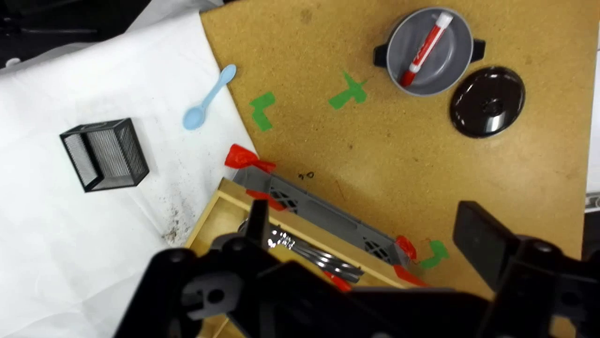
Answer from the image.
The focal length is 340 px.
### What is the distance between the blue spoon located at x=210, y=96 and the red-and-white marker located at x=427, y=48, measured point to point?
Around 36.7 centimetres, point to point.

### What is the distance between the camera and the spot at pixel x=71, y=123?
63.8 centimetres from the camera.

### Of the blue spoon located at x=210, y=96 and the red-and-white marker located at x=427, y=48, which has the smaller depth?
That's the red-and-white marker.

